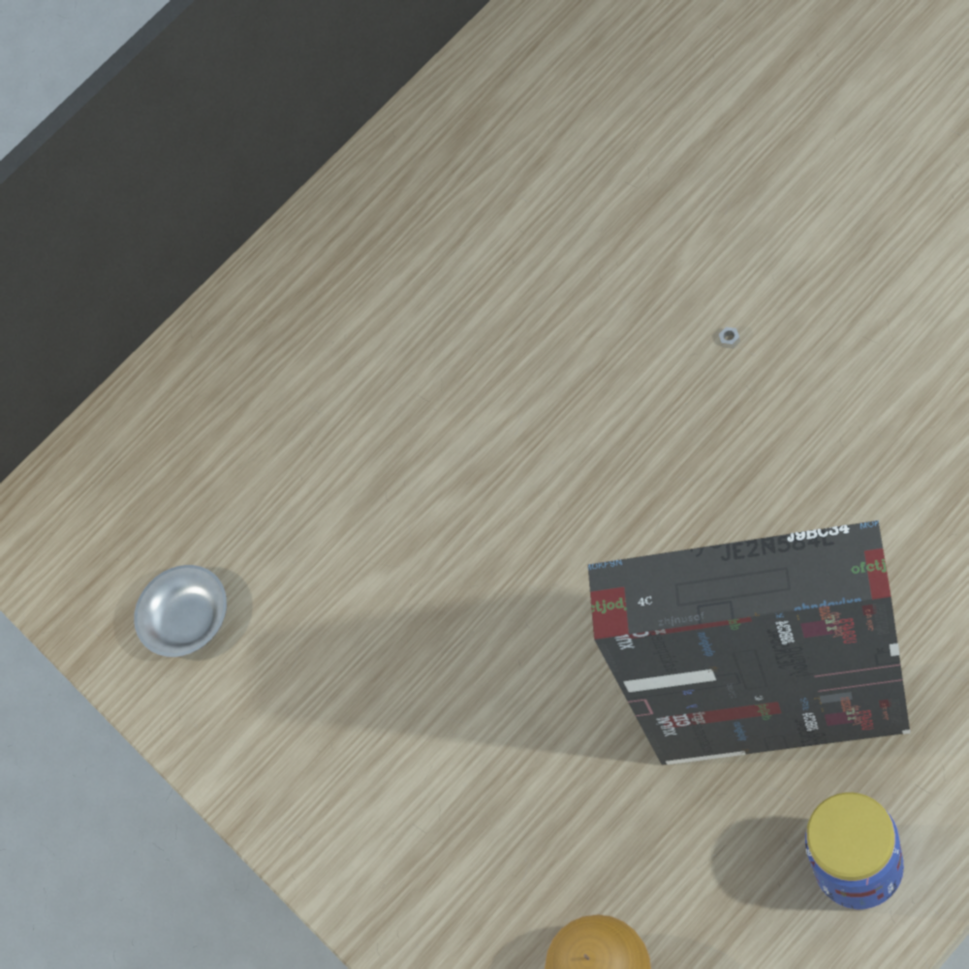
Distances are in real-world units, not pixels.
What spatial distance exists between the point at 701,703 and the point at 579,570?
0.243m

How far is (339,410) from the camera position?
167.8 centimetres

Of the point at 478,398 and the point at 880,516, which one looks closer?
the point at 880,516

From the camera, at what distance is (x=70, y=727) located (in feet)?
7.799

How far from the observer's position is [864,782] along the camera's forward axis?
1.409 m

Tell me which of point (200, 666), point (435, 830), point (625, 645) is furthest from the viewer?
point (200, 666)

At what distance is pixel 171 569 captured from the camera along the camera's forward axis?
5.322 feet

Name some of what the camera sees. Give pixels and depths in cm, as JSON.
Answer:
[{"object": "jar", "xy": [855, 851], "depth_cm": 129.3}, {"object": "box", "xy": [754, 642], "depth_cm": 123.4}]

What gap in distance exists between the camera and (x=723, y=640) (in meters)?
1.226

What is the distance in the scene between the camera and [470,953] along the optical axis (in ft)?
4.679

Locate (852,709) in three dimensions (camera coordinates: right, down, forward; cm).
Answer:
(27.3, 16.8, 136.2)

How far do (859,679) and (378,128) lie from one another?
31.42 inches

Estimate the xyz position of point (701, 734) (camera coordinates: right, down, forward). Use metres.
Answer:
(0.165, 0.191, 1.394)

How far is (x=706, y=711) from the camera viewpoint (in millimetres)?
1349

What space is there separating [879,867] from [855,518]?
326 mm

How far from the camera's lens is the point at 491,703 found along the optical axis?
1.514 meters

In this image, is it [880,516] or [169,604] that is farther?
[169,604]

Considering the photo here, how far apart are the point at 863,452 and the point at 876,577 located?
1.192ft
